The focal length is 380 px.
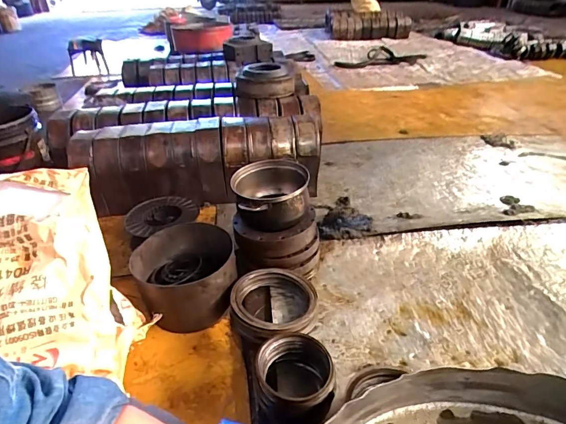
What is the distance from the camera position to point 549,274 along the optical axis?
3.737 ft

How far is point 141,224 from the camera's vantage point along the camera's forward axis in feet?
4.007

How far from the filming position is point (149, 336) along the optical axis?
961 millimetres

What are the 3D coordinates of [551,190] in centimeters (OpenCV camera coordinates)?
(116.4, -9.4, 164.6)

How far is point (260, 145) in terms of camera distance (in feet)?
4.659

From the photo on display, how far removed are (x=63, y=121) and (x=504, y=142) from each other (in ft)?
7.486

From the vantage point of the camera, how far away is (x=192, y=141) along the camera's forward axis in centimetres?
137.6

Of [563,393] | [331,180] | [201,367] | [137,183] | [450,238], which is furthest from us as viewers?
[331,180]

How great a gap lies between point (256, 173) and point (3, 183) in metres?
0.656

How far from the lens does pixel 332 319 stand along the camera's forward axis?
96.3 centimetres

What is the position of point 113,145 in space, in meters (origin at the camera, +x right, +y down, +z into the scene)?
(-0.654, -0.258, 1.463)

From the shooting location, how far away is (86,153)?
1.471 metres

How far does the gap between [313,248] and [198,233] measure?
33.2 cm

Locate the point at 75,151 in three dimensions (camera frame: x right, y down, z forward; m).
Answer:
(-0.782, -0.227, 1.426)

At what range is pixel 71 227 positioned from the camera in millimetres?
828

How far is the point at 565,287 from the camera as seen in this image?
108.8cm

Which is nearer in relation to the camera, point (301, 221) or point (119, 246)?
point (301, 221)

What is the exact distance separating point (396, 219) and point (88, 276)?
1.014m

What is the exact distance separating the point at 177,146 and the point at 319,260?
679mm

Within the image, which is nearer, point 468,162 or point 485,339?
point 485,339

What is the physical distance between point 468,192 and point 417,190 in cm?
22.9

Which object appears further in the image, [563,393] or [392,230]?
[392,230]

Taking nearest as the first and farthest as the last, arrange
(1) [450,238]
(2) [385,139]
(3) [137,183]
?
(1) [450,238] < (3) [137,183] < (2) [385,139]
